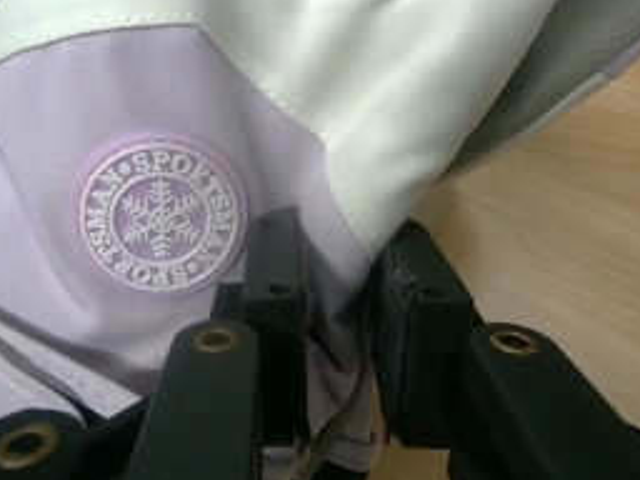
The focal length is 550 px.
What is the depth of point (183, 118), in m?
0.09
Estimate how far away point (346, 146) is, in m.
0.09
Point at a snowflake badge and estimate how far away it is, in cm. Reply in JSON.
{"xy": [161, 221], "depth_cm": 9.2}
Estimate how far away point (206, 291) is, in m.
0.10
